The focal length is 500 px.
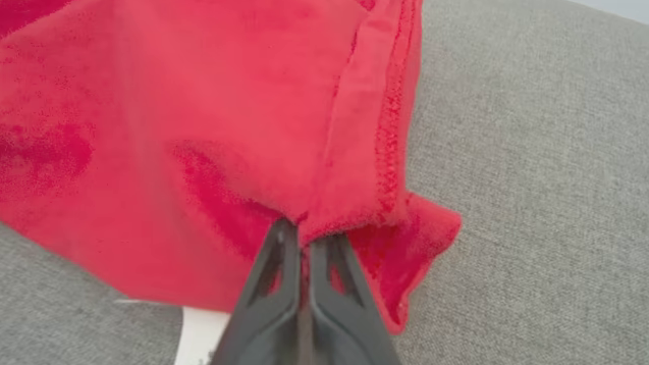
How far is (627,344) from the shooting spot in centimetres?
14.8

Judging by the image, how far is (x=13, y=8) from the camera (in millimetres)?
186

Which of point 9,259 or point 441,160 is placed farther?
point 441,160

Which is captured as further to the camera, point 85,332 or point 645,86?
point 645,86

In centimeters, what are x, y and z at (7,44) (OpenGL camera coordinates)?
(-11.1, 4.8, -17.6)

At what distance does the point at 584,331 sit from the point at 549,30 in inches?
8.21

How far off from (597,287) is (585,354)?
0.087 feet

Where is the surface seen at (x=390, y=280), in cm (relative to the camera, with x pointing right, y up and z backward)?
(1.7, -2.6, -12.8)

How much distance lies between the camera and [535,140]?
0.21 metres

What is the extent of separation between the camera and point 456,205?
18.0cm

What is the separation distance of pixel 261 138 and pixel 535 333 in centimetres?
10.0

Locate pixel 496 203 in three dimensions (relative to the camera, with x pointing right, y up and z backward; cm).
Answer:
(6.3, -0.8, -18.3)

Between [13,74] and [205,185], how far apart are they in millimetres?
92

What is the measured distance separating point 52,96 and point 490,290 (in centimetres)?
16.0

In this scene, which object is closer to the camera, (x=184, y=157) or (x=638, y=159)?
(x=184, y=157)

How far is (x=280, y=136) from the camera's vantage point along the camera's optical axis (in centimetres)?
13.4

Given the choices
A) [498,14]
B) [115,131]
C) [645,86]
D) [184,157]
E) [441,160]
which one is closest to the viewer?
[184,157]

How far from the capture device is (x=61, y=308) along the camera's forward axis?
14.4 cm

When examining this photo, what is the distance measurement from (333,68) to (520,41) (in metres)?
0.17

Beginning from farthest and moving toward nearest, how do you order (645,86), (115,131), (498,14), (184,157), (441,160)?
1. (498,14)
2. (645,86)
3. (441,160)
4. (115,131)
5. (184,157)

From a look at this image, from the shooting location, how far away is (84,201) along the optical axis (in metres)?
0.16

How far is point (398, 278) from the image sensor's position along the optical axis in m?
0.13

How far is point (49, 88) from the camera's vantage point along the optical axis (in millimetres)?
172
